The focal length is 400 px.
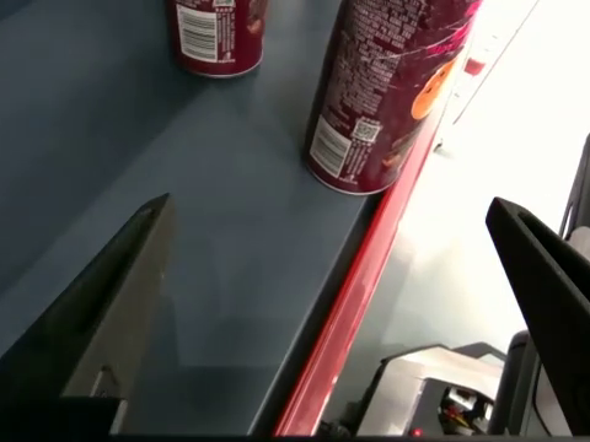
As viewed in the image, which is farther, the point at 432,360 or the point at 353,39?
the point at 432,360

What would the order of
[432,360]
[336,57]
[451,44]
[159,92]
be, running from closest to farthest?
[451,44] < [336,57] < [159,92] < [432,360]

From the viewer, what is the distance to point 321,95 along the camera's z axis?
0.744ft

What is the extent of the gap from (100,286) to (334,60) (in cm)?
15.8

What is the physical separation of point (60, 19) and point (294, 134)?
198 millimetres

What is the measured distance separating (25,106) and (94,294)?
232 mm

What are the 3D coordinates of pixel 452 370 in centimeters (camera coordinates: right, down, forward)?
(36.4, 34.6, 91.6)

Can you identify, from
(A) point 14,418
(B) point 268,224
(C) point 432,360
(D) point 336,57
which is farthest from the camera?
(C) point 432,360

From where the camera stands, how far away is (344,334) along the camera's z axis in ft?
0.714

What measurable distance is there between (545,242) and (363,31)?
117 mm

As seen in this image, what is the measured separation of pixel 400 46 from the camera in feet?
0.556

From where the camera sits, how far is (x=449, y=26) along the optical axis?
16.0cm

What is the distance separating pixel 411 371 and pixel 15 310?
2.789 ft

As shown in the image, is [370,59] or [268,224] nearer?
[370,59]

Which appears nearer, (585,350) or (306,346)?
(585,350)

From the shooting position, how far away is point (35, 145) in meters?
0.245

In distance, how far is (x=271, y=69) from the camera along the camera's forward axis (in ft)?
0.989

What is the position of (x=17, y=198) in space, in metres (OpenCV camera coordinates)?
(-0.153, -0.012, 0.225)

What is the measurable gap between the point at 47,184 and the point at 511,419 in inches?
18.41

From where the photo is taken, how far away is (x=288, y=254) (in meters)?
0.225

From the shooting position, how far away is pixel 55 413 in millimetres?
64

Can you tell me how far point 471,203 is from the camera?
141.8 centimetres

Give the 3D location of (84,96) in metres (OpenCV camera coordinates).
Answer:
(-0.139, -0.082, 0.269)
